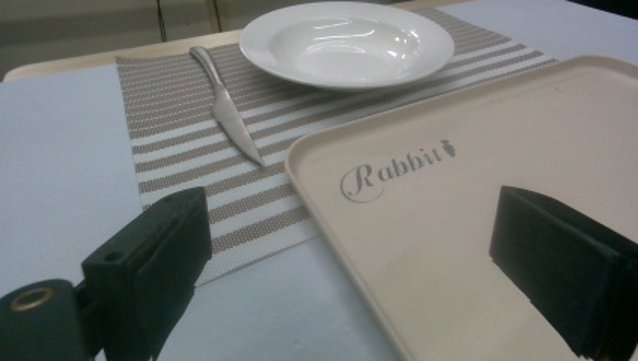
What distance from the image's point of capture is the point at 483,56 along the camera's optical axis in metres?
0.373

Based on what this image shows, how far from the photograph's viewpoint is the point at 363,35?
1.252 feet

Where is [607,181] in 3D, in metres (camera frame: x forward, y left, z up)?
(0.228, -0.203, 0.000)

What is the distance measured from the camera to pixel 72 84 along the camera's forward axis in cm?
31.7

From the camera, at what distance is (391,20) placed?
374 mm

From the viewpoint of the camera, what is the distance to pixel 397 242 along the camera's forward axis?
19.0 cm

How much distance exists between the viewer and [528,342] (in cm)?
15.3

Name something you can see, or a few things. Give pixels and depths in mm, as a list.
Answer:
- knife (227, 113): 284 mm
- white plate (346, 45): 377 mm
- striped placemat (187, 172): 232 mm

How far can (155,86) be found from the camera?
0.317m

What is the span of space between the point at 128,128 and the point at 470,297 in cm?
27.5

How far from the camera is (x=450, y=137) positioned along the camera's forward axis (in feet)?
0.849

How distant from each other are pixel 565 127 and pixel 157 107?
0.353 m

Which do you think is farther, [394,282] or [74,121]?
[74,121]

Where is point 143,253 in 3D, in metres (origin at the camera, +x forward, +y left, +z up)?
(0.063, 0.034, -0.014)

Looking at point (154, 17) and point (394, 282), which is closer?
point (394, 282)

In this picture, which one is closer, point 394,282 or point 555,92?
point 394,282

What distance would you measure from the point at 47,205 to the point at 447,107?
1.012 ft

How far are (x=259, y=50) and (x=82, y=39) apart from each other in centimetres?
111.6
